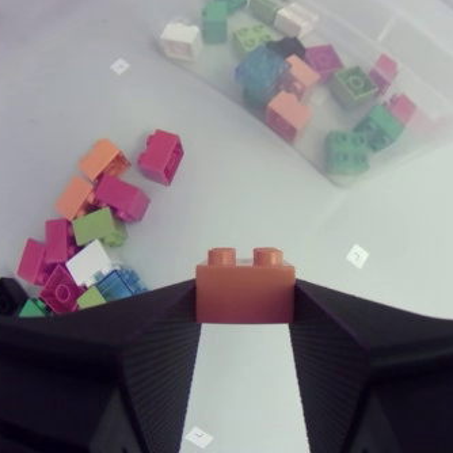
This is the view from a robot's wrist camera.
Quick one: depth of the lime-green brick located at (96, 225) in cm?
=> 19.5 centimetres.
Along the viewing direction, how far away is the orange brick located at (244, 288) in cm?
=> 9.0 centimetres.
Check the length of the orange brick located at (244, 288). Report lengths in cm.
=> 3.0 centimetres.
